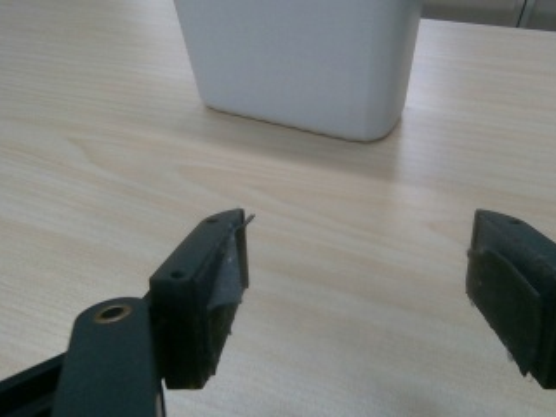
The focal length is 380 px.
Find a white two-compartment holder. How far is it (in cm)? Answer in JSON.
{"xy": [303, 61], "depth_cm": 22.1}
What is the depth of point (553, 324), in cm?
6.8
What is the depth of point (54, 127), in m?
0.259
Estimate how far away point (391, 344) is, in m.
0.144
